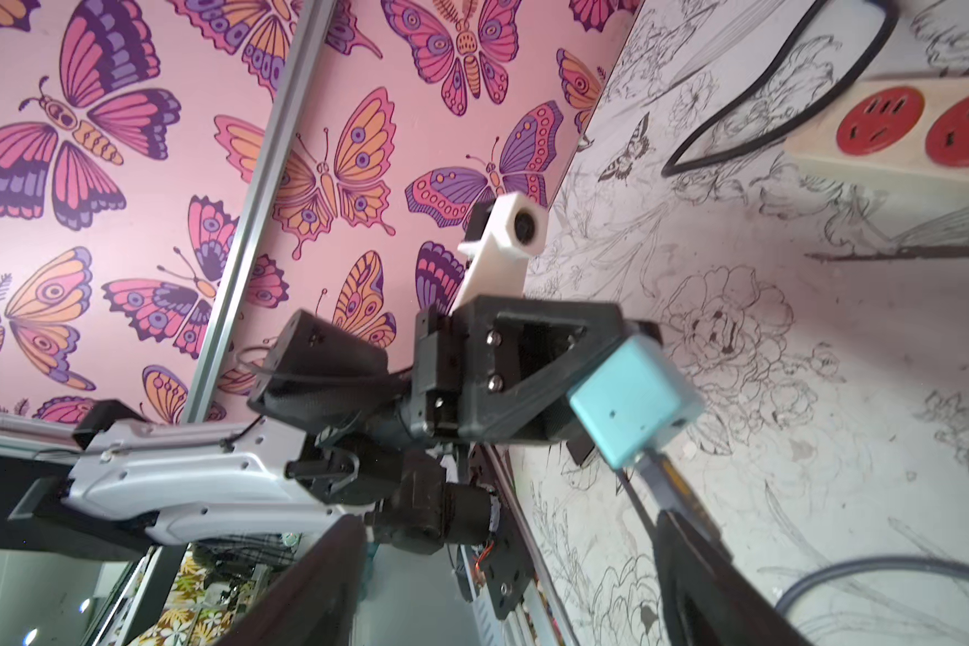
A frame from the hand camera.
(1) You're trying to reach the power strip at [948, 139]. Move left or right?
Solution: Right
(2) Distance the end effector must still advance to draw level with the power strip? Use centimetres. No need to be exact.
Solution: 14 cm
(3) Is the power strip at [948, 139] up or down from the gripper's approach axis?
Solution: Up
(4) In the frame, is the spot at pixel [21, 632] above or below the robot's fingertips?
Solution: Below
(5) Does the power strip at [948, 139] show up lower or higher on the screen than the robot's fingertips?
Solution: Higher
